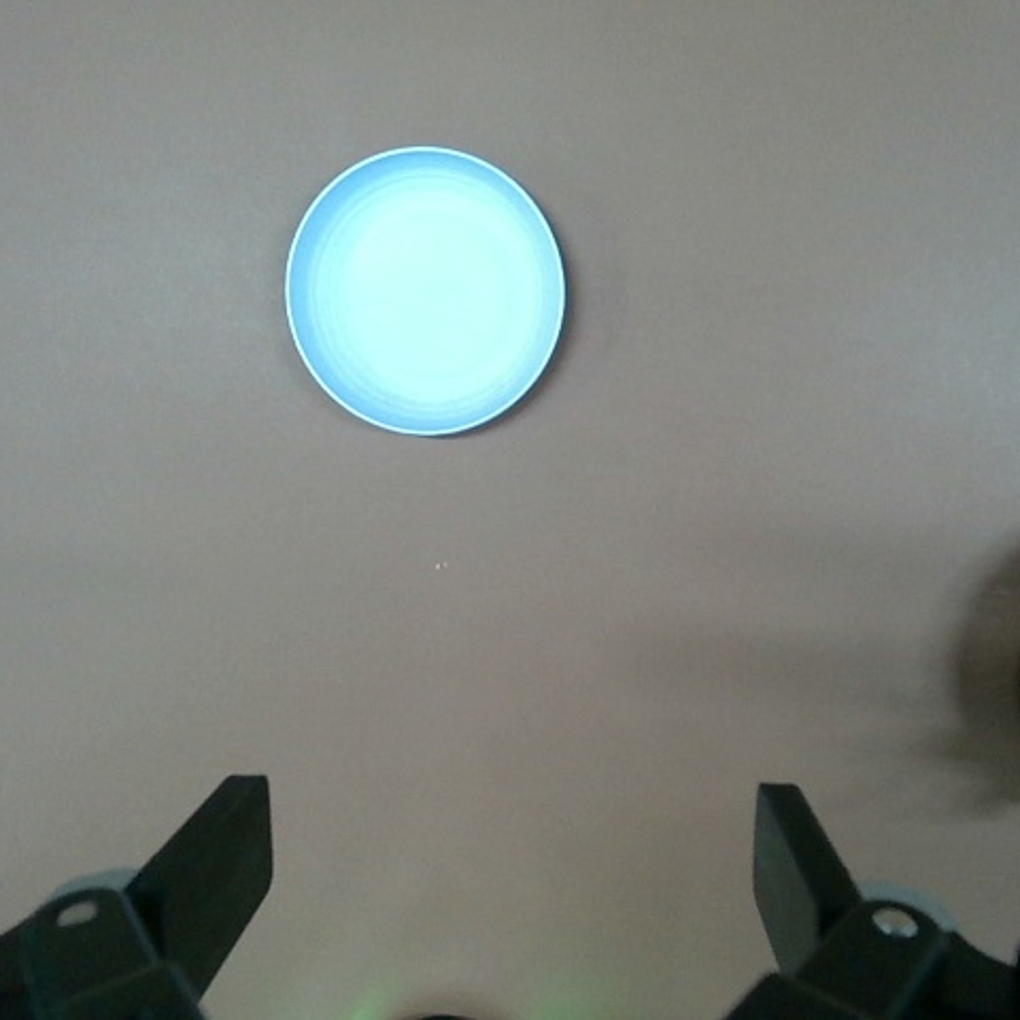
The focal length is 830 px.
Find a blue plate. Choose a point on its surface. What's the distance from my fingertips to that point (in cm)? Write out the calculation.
Where the fingertips would meet: pixel (513, 830), depth ~ 16.4 cm
Blue plate: pixel (426, 292), depth ~ 59.8 cm
Forward = object depth - fingertip depth = 59.8 - 16.4 = 43.4 cm
Right of the fingertips ~ -9.1 cm
Down from the fingertips ~ -22.7 cm
Total distance = sqrt(forward**2 + right**2 + down**2) = sqrt(43.4**2 + (-9.1)**2 + (-22.7)**2) = 49.8 cm
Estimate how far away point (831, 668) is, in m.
0.638
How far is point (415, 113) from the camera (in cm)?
58.5
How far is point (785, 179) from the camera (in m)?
0.584
